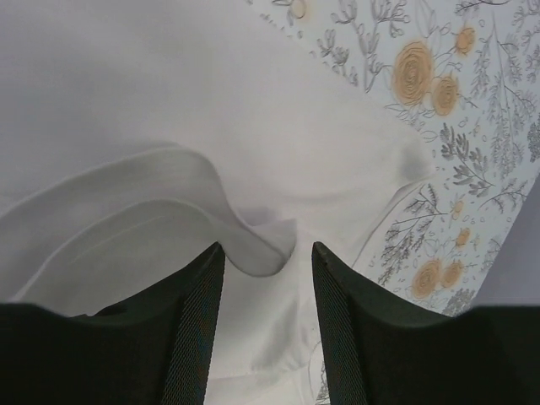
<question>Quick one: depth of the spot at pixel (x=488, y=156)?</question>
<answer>Looking through the camera, the spot at pixel (x=488, y=156) is about 0.292 m away.</answer>
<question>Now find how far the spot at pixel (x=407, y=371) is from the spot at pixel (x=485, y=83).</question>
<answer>The Euclidean distance from the spot at pixel (x=485, y=83) to the spot at pixel (x=407, y=371) measures 0.281 m.</answer>
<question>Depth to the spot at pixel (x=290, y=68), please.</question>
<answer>The camera sees the spot at pixel (x=290, y=68) at a depth of 0.169 m.</answer>
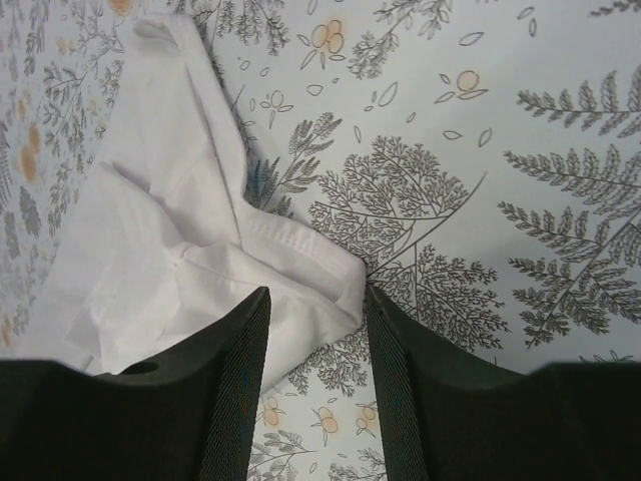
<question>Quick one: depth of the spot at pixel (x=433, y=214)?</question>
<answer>Looking through the camera, the spot at pixel (x=433, y=214) is about 0.158 m away.</answer>
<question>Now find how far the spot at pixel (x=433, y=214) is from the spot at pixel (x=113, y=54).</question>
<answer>The Euclidean distance from the spot at pixel (x=113, y=54) to the spot at pixel (x=433, y=214) measures 0.261 m.</answer>
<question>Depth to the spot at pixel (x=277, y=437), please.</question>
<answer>The camera sees the spot at pixel (x=277, y=437) at a depth of 0.245 m.</answer>
